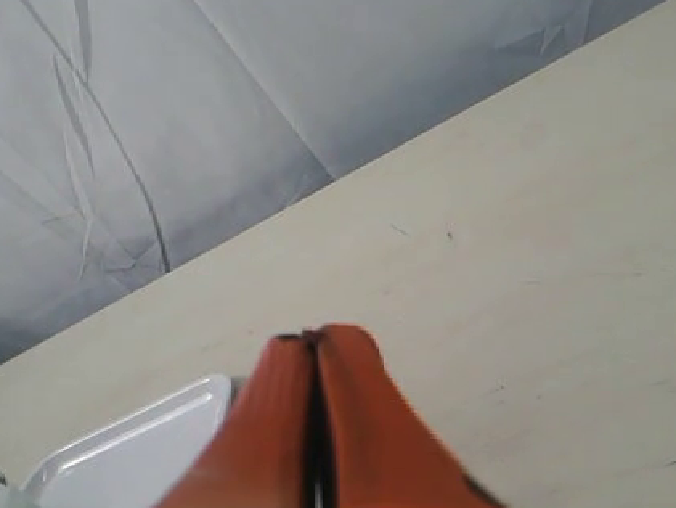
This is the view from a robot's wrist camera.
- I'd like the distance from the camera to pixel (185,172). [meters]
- 0.821 meters.
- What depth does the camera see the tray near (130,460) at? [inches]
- 22.2 inches.
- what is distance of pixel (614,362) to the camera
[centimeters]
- 38.6 centimeters.
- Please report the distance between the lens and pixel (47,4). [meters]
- 0.723 meters.
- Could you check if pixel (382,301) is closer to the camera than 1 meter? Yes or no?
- Yes.
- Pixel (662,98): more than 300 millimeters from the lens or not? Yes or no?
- Yes.
